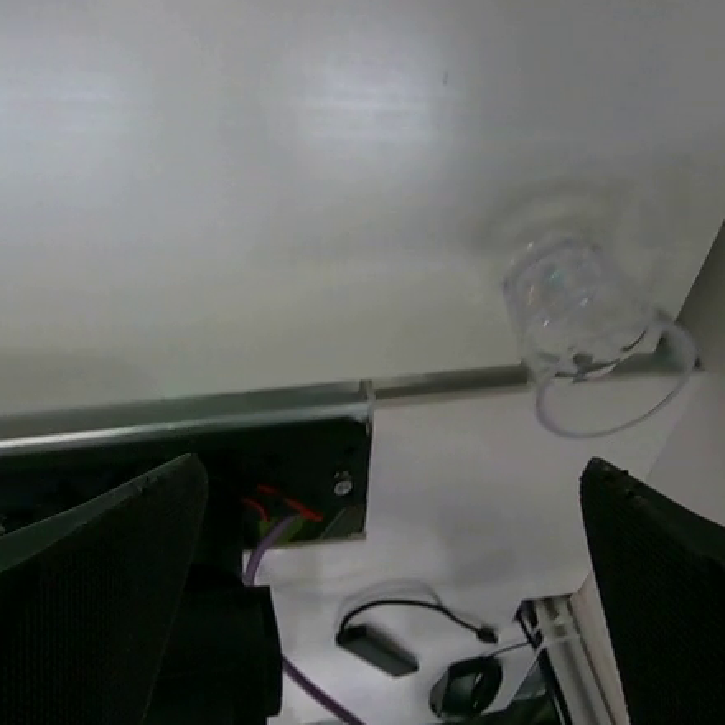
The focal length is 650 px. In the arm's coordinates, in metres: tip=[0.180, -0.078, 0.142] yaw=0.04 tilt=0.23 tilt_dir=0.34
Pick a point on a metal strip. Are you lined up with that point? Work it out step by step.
Metal strip: pixel (435, 386)
Where the gripper would land: (324, 187)
Error right in the picture ≈ 0.044 m
Error up in the picture ≈ -0.119 m
Picture right, in the arm's axes = (cos(yaw), sin(yaw)) = (cos(0.04), sin(0.04)) = (0.999, 0.040)
Picture up, in the arm's axes = (-sin(yaw), cos(yaw)) = (-0.040, 0.999)
Move = error right × picture right + error up × picture up = 0.044 × (0.999, 0.040) + (-0.119) × (-0.040, 0.999) = (0.049, -0.117) m
Goal = tip + move = (0.180, -0.078) + (0.049, -0.117) = (0.229, -0.195) m
Distance to move = √(0.049² + (-0.117)²) = 0.127 m
Lined up (within 0.02 m)? 0.127 ≥ 0.02, so no
